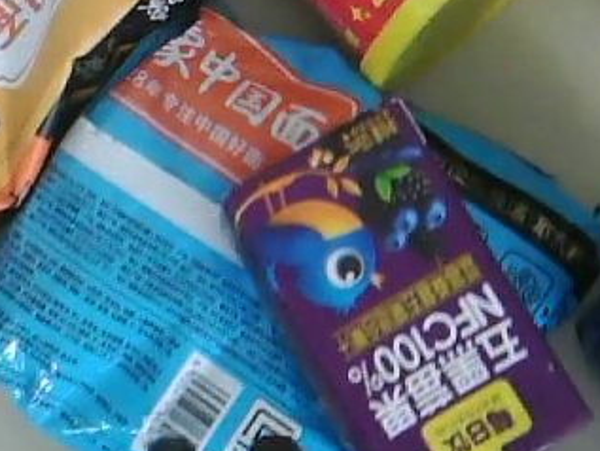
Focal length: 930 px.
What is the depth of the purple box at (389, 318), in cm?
21.2
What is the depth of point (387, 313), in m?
0.214
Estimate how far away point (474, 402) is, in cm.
21.1
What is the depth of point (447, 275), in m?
0.214
